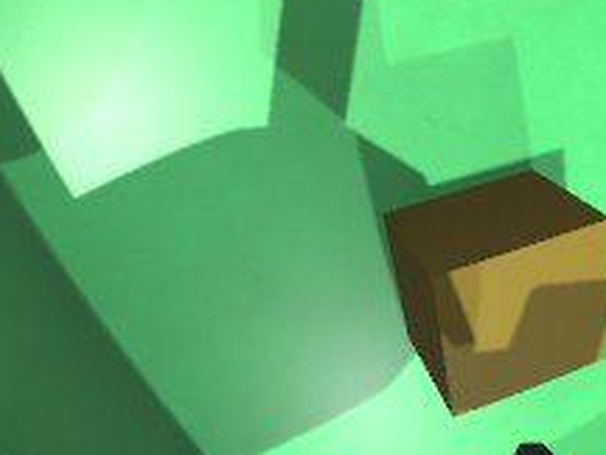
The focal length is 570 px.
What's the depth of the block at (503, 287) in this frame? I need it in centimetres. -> Roughly 10 centimetres
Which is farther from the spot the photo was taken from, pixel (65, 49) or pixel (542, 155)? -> Pixel (542, 155)
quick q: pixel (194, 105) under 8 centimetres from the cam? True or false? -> False
